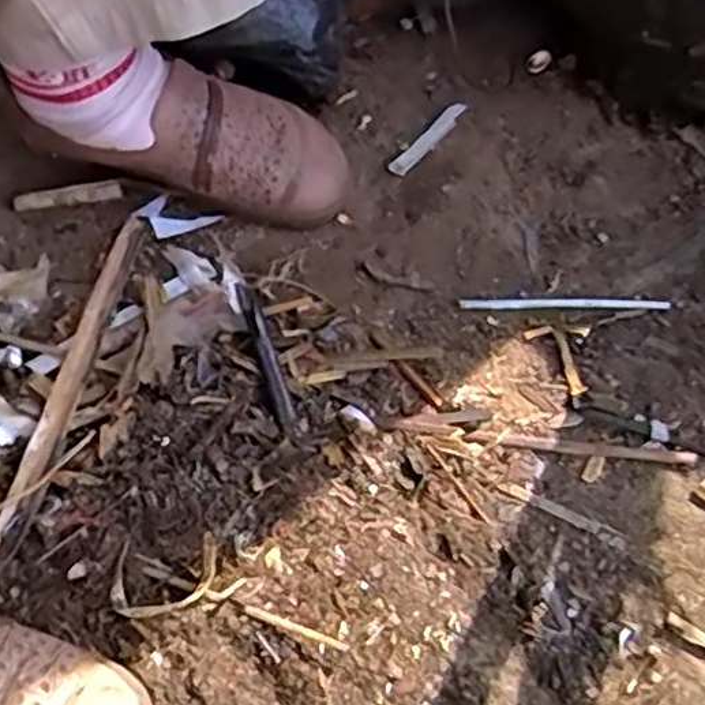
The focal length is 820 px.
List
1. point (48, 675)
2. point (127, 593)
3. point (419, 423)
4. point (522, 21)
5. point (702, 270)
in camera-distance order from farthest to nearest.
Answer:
1. point (522, 21)
2. point (702, 270)
3. point (419, 423)
4. point (127, 593)
5. point (48, 675)

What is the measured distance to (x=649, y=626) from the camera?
15.85 inches

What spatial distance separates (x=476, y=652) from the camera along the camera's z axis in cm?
40.0

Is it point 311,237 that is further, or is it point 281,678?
point 311,237

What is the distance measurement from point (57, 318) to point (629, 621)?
36.5 centimetres

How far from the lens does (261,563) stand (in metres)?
0.414

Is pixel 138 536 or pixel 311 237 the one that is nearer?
pixel 138 536

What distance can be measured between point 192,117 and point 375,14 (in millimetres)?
203

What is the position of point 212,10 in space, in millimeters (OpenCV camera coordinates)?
(-71, -173, 416)

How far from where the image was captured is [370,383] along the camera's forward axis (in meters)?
0.474

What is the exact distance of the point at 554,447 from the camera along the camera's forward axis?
1.474ft

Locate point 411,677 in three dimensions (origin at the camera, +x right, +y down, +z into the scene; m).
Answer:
(0.028, 0.154, 0.390)

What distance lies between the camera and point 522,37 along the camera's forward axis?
1.925ft

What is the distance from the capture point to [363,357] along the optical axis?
18.93 inches

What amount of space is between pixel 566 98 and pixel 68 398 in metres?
0.389

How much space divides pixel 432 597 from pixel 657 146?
0.338 meters

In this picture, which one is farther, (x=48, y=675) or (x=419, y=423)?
(x=419, y=423)

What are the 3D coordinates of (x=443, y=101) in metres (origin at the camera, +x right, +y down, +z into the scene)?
(0.065, -0.177, 0.584)

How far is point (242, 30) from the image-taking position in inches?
20.36

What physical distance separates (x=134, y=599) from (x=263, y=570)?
0.216 ft

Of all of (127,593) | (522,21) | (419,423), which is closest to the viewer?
(127,593)

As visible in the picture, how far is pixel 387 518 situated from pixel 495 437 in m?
0.075

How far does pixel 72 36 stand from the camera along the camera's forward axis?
432 millimetres
